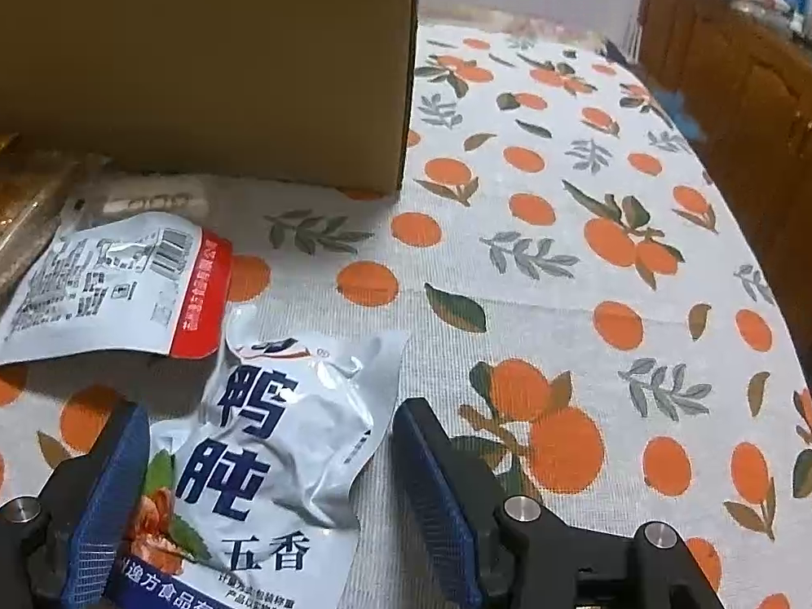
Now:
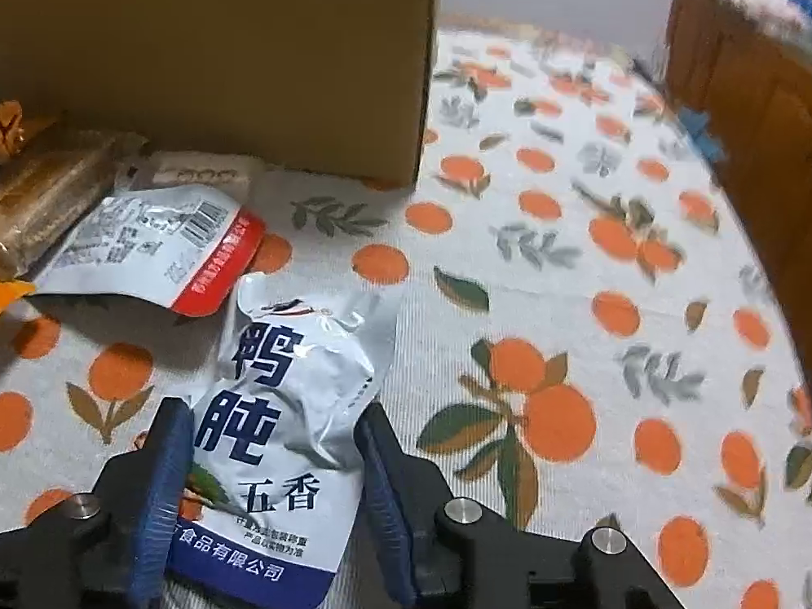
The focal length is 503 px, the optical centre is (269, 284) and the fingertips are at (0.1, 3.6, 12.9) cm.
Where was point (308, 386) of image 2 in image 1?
[300, 439]
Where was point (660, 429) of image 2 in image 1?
[669, 447]
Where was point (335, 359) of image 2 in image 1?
[331, 409]
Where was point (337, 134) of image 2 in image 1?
[313, 143]
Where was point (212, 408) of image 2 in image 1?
[195, 457]
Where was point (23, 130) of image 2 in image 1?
out of view
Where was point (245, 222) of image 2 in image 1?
[213, 245]
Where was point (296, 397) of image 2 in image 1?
[287, 450]
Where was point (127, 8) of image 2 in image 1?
[82, 17]
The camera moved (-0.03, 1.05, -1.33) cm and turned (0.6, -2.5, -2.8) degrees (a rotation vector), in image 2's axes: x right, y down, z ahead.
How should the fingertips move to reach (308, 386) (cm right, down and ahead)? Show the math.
In image 1: (300, 439)
Lens distortion: small
Without the rotation = (300, 439) rotated by (-0.6, 2.5, 2.8) degrees = (314, 447)
Shift in y = 447 - 386 = 61 px
Pixels from centre = 447 - 284 = 163 px
Depth = (focal length * move down - pixels from centre * move ahead) / shift = (503 * 1.05 - 163 * (-1.33)) / 61 = (528.15 - (-216.79)) / 61 = 744.94 / 61 = 12.2 cm
Right of the camera = (x - centre x) * depth / focal length = (308 - 269) * 12.2 / 503 = 0.9 cm
Down from the camera = (y - centre y) * depth / focal length = (386 - 284) * 12.2 / 503 = 2.5 cm
Offset = (right, down, depth) - fingertips = (0.9, 2.5, 12.2) - (0.1, 3.6, 12.9) = (0.8, -1.1, -0.7) cm
If I closed now, would that point be between the fingertips? maybe
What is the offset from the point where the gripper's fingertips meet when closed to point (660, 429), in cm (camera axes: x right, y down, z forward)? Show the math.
In image 1: (669, 447)
Lens distortion: too large to triangulate
Depth by eye ≈ 11.5 cm
Right of the camera ≈ 12.0 cm
Down from the camera ≈ 4.4 cm
Offset = (right, down, depth) - fingertips = (12.0, 4.4, 11.5) - (0.1, 3.6, 12.9) = (11.9, 0.8, -1.4) cm
If I closed now, would that point be between the fingertips? no
